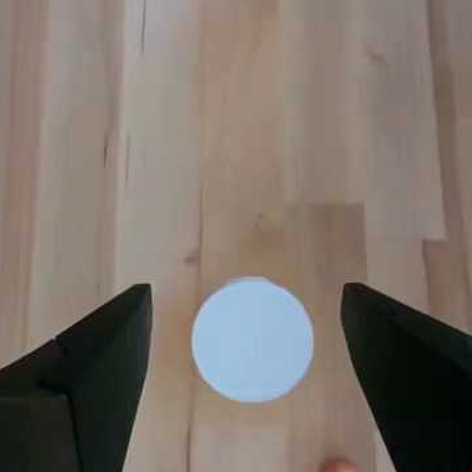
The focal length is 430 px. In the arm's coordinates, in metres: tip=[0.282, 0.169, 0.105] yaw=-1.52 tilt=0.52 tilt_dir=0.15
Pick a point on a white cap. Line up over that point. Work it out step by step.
White cap: at (253, 329)
Going straight down, the gripper lands at: (252, 306)
Error right in the image ≈ 0.001 m
Error up in the image ≈ -0.008 m
Image right, in the arm's axes = (cos(yaw), sin(yaw)) = (cos(-1.52), sin(-1.52)) = (0.051, -0.999)
Image up, in the arm's axes = (-sin(yaw), cos(yaw)) = (0.999, 0.051)
Move = error right * image right + error up * image up = 0.001 * (0.051, -0.999) + (-0.008) * (0.999, 0.051) = (-0.008, -0.001) m
New position = tip + move = (0.282, 0.169) + (-0.008, -0.001) = (0.274, 0.168) m
Length of the move = sqrt((-0.008)^2 + (-0.001)^2) = 0.008 m
Lined up before moving (within 0.02 m)? 0.008 < 0.02, so yes
